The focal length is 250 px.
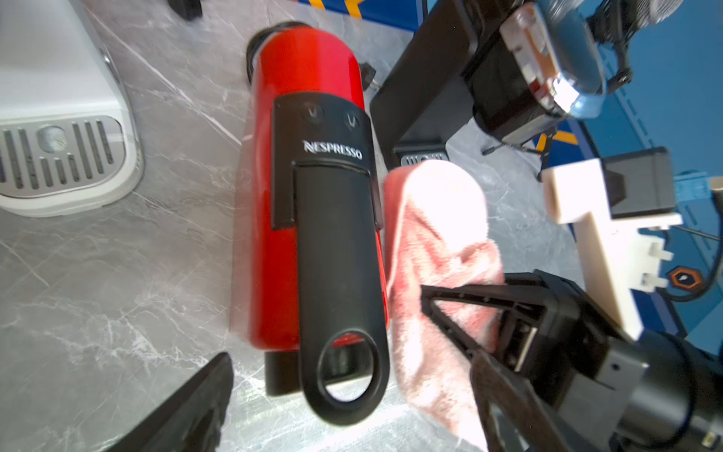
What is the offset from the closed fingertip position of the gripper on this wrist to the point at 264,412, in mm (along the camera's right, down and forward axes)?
(-89, 129, 159)

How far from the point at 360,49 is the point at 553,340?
0.51m

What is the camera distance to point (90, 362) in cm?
21.8

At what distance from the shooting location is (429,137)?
1.345 ft

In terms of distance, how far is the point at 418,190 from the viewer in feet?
0.54

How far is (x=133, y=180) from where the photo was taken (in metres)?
0.26

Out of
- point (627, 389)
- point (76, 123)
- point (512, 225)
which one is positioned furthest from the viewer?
point (512, 225)

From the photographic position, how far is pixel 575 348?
13.3cm

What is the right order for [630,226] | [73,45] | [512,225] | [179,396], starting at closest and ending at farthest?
1. [179,396]
2. [630,226]
3. [73,45]
4. [512,225]

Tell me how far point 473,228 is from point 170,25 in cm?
44.7

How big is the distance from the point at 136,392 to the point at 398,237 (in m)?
0.26

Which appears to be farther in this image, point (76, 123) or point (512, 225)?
point (512, 225)

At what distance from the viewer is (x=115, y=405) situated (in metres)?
0.22

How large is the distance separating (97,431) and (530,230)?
66.3 centimetres

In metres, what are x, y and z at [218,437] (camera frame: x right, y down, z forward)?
(-0.044, 0.067, 0.083)

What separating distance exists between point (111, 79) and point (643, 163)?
0.42m

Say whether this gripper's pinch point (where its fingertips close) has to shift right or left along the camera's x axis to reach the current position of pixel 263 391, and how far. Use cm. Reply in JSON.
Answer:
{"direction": "left", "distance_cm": 9.2}

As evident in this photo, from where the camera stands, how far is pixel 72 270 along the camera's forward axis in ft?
0.76

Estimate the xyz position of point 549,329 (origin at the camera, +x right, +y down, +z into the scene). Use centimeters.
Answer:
(10.8, 5.5, 13.8)

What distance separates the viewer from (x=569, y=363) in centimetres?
12.7

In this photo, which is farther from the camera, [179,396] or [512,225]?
[512,225]

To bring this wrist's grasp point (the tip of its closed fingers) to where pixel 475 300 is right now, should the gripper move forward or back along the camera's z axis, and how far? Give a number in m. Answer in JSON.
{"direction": "forward", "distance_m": 0.066}

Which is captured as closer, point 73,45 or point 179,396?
point 179,396

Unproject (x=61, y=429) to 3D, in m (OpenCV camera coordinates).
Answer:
(-0.232, 0.155, 0.201)

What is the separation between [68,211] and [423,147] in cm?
43.8

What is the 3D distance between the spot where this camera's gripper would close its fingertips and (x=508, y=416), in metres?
0.05

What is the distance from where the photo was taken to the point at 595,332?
0.413 feet
